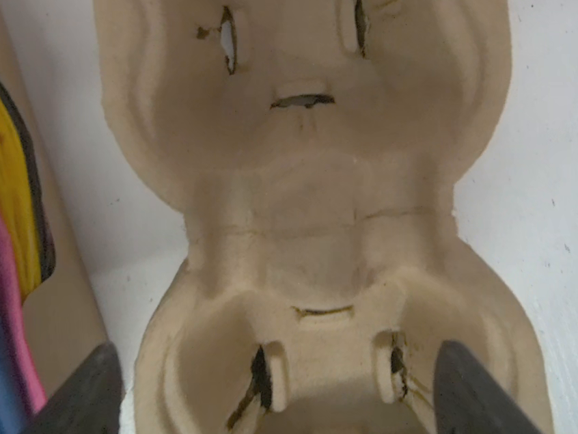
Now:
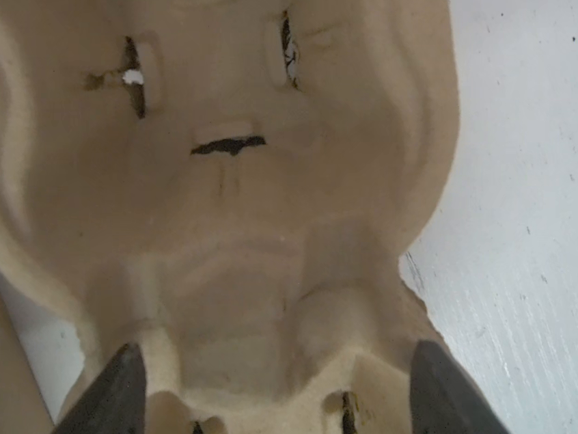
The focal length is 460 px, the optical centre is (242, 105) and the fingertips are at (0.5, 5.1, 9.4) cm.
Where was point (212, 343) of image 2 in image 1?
[293, 239]
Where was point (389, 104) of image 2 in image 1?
[450, 55]
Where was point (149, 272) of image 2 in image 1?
[240, 186]
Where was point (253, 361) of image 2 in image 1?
[328, 258]
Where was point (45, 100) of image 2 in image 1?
[172, 36]
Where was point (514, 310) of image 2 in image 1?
[539, 276]
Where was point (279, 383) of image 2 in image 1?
[347, 279]
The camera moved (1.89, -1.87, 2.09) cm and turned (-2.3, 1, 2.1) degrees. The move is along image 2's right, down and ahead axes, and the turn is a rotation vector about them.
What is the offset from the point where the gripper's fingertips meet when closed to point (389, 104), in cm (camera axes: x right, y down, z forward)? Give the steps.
Match in image 1: (450, 55)
Lens distortion: small
With the camera's turn undone = (450, 55) rotated by (2.3, -1, -2.1) degrees = (439, 29)
Parallax in y = 29 − 104 = -75 px
Pixels from centre = 29 − 105 = -76 px
Depth = (focal length × move down − pixels from centre × move ahead) / parallax = (460 × (-1.87) − (-76) × 2.09) / (-75) = (-860.2 − (-158.84)) / (-75) = -701.36 / (-75) = 9.4 cm
Right of the camera = (x − centre x) × depth / focal length = (389 − 242) × 9.4 / 460 = 3.0 cm
Down from the camera = (y − centre y) × depth / focal length = (104 − 105) × 9.4 / 460 = 0.0 cm
From the fingertips = (right, down, depth) − fingertips = (3.0, 0.0, 9.4) − (0.5, 5.1, 9.4) = (2.5, -5.1, 0.0) cm
Between the fingers? no
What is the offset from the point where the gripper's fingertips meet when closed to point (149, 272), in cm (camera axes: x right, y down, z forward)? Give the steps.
Match in image 1: (240, 186)
Lens distortion: small
With the camera's turn undone = (240, 186) rotated by (2.3, -1, -2.1) degrees = (235, 167)
Parallax in y = 167 − 272 = -105 px
Pixels from centre = 167 − 105 = 62 px
Depth = (focal length × move down − pixels from centre × move ahead) / parallax = (460 × (-1.87) − 62 × 2.09) / (-105) = (-860.2 − 129.58) / (-105) = -989.78 / (-105) = 9.4 cm
Right of the camera ≈ -1.9 cm
Down from the camera ≈ 3.2 cm
From the fingertips = (right, down, depth) − fingertips = (-1.9, 3.2, 9.4) − (0.5, 5.1, 9.4) = (-2.4, -1.9, 0.0) cm
Between the fingers? maybe
